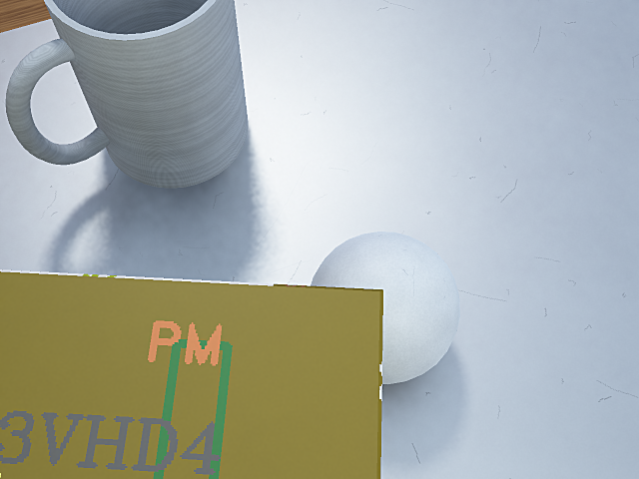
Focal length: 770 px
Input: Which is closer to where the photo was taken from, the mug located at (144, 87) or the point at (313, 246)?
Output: the mug located at (144, 87)
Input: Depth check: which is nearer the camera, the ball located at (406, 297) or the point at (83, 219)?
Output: the ball located at (406, 297)
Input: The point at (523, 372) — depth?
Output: about 36.1 cm
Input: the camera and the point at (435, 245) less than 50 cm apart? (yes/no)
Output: yes
